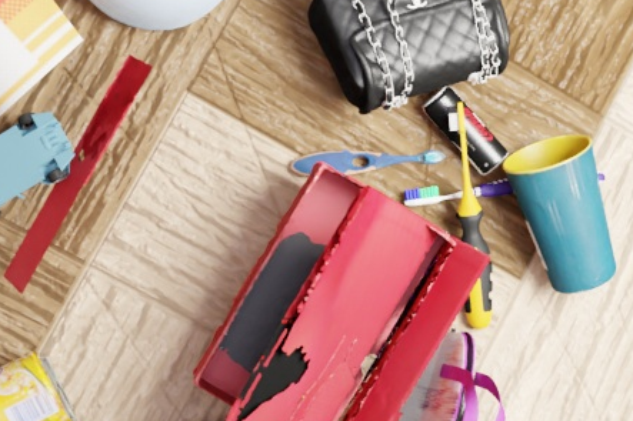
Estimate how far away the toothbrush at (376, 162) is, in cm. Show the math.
Edge pixels: (289, 163), (442, 160)
True size across the view ≈ 13.0 cm
Size in pixels = √((442 − 289)² + (163 − 160)²) = 153 px
Focal length ≈ 1310 px
Depth = focal length × true size ÷ size in pixels = 1310 × 13.0 ÷ 153 = 111.3 cm
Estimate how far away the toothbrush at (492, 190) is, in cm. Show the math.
Edge pixels: (402, 199), (605, 174)
True size across the view ≈ 17.9 cm
Size in pixels = √((605 − 402)² + (199 − 174)²) = 205 px
Depth = focal length × true size ÷ size in pixels = 1310 × 17.9 ÷ 205 = 114.4 cm
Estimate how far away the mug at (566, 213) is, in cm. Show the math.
Edge pixels: (544, 138), (575, 293)
True size across the view ≈ 13.5 cm
Size in pixels = √((575 − 544)² + (293 − 138)²) = 158 px
Depth = focal length × true size ÷ size in pixels = 1310 × 13.5 ÷ 158 = 111.9 cm
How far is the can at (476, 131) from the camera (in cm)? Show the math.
Edge pixels: (432, 94), (497, 169)
True size across the view ≈ 8.6 cm
Size in pixels = √((497 − 432)² + (169 − 94)²) = 99 px
Depth = focal length × true size ÷ size in pixels = 1310 × 8.6 ÷ 99 = 113.8 cm
